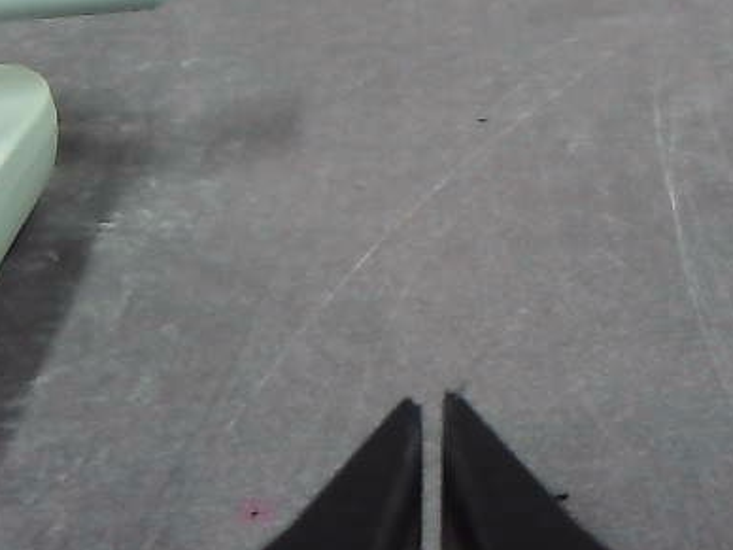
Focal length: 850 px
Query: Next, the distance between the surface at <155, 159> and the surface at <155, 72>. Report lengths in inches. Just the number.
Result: 4.3
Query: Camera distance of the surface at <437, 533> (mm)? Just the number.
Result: 249
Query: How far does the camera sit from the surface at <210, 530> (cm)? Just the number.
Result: 25.5
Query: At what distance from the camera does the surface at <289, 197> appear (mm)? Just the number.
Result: 398
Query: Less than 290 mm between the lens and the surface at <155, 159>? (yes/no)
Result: No
